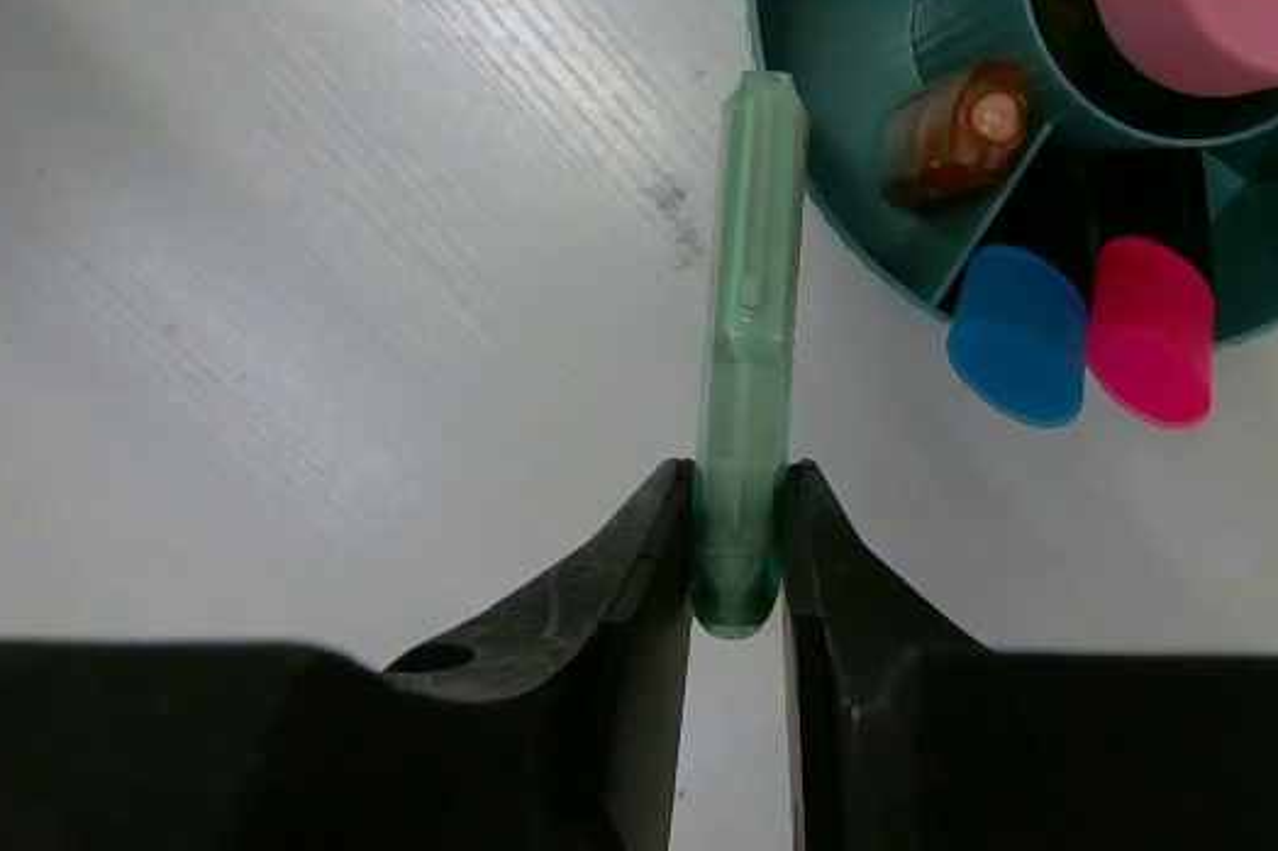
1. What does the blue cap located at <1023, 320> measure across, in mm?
24 millimeters
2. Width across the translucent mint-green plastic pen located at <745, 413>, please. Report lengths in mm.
12 millimeters
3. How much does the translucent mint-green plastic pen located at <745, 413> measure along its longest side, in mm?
82 millimeters
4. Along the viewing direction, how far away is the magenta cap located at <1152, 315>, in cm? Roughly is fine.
17 centimeters
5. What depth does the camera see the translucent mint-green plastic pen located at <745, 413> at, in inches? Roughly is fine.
5 inches
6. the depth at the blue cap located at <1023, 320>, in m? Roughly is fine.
0.16 meters
